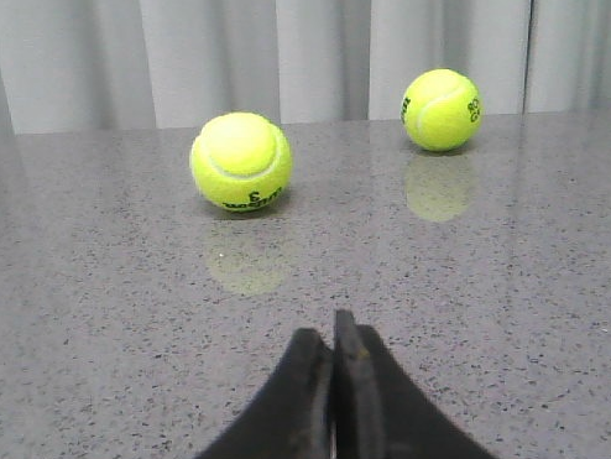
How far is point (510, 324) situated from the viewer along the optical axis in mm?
274

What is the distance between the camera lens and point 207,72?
65.9 centimetres

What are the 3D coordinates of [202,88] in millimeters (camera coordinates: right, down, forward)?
(-112, -153, 666)

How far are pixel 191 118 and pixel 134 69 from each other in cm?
7.8

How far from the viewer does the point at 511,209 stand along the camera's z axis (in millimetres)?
397

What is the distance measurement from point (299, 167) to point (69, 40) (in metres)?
0.316

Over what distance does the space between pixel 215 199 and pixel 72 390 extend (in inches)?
7.26

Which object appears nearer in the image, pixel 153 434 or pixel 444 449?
pixel 444 449

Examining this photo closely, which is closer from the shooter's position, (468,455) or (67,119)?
(468,455)

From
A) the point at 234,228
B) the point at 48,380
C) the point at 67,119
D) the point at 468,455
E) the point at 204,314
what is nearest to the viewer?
the point at 468,455

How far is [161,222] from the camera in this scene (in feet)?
1.402

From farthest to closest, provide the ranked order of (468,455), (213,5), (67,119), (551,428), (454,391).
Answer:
(67,119) → (213,5) → (454,391) → (551,428) → (468,455)

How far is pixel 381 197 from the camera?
439 millimetres

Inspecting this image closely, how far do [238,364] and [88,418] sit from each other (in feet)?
0.201

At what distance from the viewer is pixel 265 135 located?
0.408 metres

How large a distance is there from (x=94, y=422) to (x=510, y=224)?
261 mm

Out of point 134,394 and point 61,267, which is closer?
point 134,394

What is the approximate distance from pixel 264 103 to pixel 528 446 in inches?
20.78

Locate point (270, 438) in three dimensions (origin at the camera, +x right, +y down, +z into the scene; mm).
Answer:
(-4, 26, 76)

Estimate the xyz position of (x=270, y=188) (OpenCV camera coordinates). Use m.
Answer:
(-0.024, -0.028, 0.412)

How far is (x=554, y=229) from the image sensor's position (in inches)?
14.32

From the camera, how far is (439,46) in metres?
0.628

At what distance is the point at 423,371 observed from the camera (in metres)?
0.248
